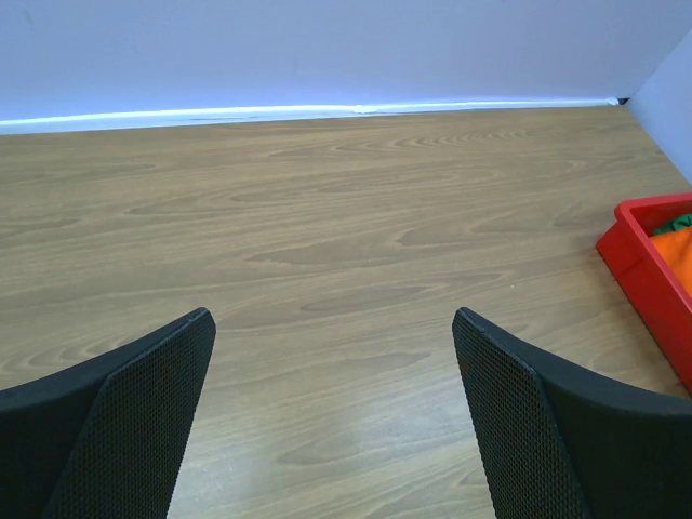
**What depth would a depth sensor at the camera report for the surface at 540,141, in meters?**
0.700 metres

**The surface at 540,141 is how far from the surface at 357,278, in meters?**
0.427 metres

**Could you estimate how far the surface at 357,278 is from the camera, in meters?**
0.506 metres

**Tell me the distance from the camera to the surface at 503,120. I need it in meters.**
0.715 metres

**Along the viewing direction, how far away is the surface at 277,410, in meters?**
0.413 metres

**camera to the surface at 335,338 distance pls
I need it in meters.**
0.462 metres

